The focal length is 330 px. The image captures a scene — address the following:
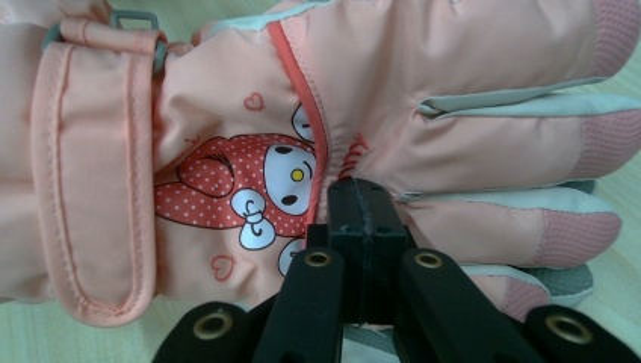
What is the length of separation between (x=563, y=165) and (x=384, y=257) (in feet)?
0.18

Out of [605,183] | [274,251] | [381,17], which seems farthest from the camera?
[605,183]

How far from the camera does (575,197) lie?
93 mm

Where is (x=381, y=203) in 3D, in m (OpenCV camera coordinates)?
(0.016, 0.006, 0.087)

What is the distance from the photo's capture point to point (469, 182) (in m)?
0.09

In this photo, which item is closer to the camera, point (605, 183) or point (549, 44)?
point (549, 44)

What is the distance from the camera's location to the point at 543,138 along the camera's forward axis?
8.6 cm

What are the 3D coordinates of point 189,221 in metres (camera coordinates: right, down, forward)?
(-0.036, 0.011, 0.090)

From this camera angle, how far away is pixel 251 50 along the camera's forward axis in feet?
0.26

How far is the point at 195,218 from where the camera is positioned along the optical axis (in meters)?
0.09

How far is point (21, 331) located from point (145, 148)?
136 mm

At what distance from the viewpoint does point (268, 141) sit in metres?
0.09

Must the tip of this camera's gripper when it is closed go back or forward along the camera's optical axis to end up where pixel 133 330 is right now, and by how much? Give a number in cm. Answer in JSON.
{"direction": "forward", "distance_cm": 2.7}

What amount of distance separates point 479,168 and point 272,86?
0.06 metres

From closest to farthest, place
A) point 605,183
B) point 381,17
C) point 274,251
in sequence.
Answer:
point 381,17 → point 274,251 → point 605,183

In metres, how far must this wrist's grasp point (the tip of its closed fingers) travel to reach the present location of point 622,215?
0.12

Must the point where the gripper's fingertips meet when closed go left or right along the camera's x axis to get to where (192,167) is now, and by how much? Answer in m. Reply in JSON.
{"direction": "left", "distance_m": 0.043}

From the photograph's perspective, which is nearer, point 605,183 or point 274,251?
point 274,251

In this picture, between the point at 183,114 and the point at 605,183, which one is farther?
the point at 605,183

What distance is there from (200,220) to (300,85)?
0.05 m

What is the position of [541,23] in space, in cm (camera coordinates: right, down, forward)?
(5.3, -3.8, 7.8)

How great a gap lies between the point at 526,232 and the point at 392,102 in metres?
0.05

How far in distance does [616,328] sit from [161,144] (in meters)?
0.16

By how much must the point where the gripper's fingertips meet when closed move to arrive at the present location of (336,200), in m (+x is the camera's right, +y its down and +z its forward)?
(-0.004, -0.001, -0.024)

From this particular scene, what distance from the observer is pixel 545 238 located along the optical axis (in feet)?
0.29

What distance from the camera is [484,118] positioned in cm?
8.7

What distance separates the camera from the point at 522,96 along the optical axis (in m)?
0.09
